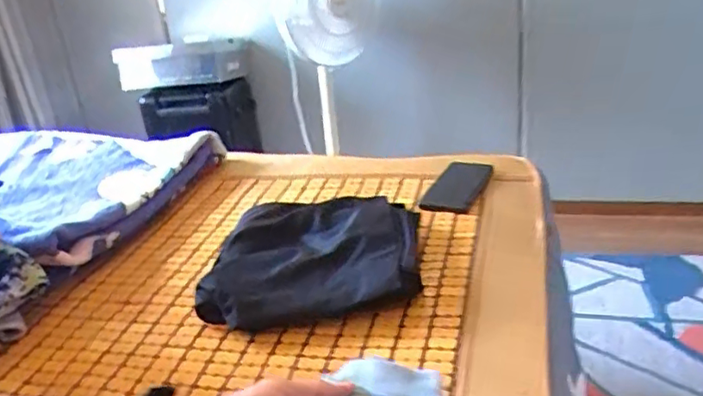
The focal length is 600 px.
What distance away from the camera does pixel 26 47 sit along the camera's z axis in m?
2.36

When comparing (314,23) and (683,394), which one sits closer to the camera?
(683,394)

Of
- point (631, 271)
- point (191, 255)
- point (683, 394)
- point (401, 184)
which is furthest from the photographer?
point (631, 271)

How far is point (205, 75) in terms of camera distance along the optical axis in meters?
1.84

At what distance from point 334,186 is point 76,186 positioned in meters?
0.45

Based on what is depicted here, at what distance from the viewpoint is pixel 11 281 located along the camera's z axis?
28.16 inches

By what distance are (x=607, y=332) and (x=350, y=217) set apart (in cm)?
93.5

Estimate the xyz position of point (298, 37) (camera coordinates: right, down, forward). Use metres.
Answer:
(-0.152, -0.461, 1.724)

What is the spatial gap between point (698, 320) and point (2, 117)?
7.556 feet

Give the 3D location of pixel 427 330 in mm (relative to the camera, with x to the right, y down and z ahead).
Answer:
(83, 145, 657)

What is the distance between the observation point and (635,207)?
206.5 centimetres

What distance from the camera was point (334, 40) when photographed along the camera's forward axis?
170.9 centimetres

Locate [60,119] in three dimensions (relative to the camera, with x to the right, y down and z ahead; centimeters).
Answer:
(-112.7, -30.5, 232.8)

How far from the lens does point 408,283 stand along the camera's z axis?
26.18 inches

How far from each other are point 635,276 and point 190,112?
4.641 ft

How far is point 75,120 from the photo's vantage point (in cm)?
230.1

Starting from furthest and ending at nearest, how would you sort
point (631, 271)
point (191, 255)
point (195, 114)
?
1. point (195, 114)
2. point (631, 271)
3. point (191, 255)

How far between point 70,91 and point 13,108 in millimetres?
233

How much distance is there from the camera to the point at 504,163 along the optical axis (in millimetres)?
1052

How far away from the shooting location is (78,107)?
2285mm

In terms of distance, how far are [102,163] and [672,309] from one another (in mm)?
1397

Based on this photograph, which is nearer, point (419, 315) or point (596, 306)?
point (419, 315)

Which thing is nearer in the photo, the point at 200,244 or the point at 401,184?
the point at 200,244
